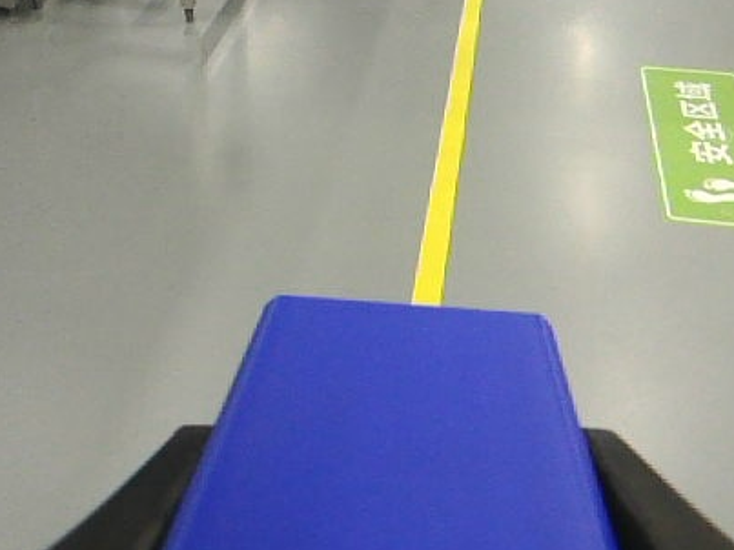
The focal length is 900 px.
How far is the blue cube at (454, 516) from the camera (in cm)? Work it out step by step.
Actual span ≈ 4.4 cm
Edges: (177, 516), (605, 516)
Span in pixels = 605 − 177 = 428 px
Distance = focal length × actual span / span in pixels = 900 × 4.4 / 428 = 9.3 cm
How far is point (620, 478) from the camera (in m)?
0.103
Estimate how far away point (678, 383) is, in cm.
155.3
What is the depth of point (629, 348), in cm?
161.7
